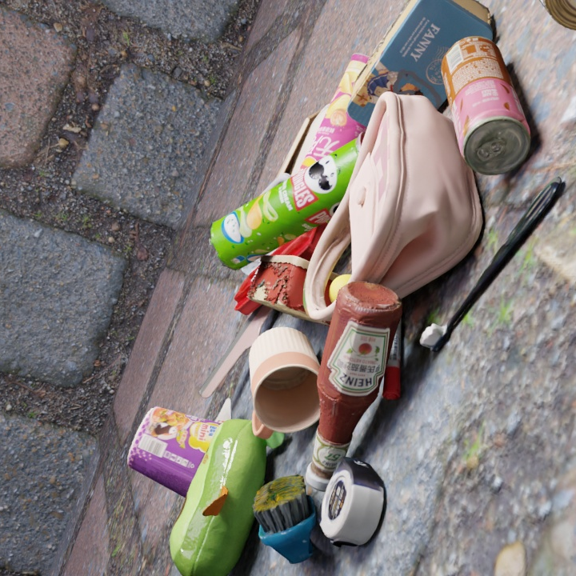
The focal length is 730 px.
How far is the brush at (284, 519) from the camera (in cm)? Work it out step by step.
Edges: (292, 475), (292, 563)
True size across the line of sight: about 8.4 cm
Size in pixels = 563 - 475 = 88 px
Distance from the camera = focal length * true size / size in pixels = 730 * 8.4 / 88 = 69.7 cm
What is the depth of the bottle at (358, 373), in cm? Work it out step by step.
Edges: (374, 283), (324, 491)
True size across the line of sight: about 19.4 cm
Size in pixels = sqrt((374 - 324)^2 + (491 - 283)^2) = 214 px
Distance from the camera = focal length * true size / size in pixels = 730 * 19.4 / 214 = 66.2 cm
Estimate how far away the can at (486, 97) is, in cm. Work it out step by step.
Edges: (462, 38), (507, 173)
True size across the line of sight: about 12.4 cm
Size in pixels = sqrt((507 - 462)^2 + (173 - 38)^2) = 142 px
Distance from the camera = focal length * true size / size in pixels = 730 * 12.4 / 142 = 63.7 cm
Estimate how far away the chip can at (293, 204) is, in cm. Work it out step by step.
Edges: (209, 241), (357, 157)
True size across the line of sight: about 20.4 cm
Size in pixels = sqrt((357 - 209)^2 + (241 - 157)^2) = 170 px
Distance from the camera = focal length * true size / size in pixels = 730 * 20.4 / 170 = 87.6 cm
